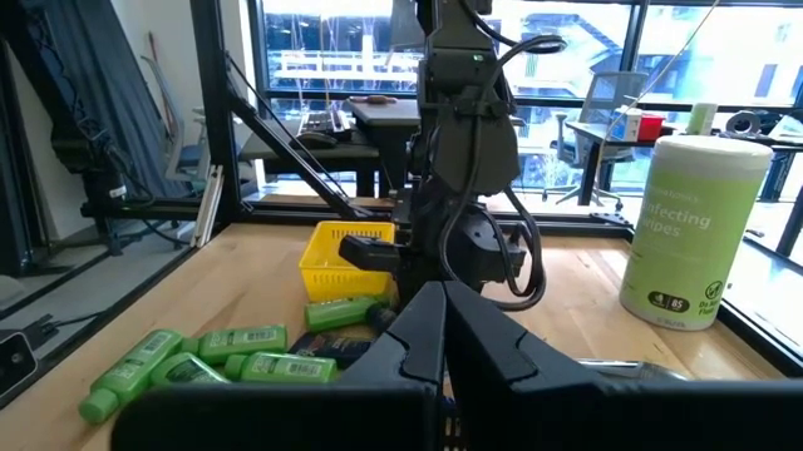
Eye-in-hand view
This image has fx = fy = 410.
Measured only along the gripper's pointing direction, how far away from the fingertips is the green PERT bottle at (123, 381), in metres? Approximately 0.174 m.
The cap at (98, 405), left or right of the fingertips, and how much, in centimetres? 25.9 cm to the left.
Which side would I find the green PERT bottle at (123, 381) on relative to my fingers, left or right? Left.
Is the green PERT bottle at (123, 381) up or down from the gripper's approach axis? Down.
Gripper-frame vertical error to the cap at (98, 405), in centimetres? 19.1 cm down.
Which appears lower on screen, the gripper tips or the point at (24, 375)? The point at (24, 375).
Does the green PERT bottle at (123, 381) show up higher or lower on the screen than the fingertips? Lower.
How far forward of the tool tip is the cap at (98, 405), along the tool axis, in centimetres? Approximately 15.3 cm.
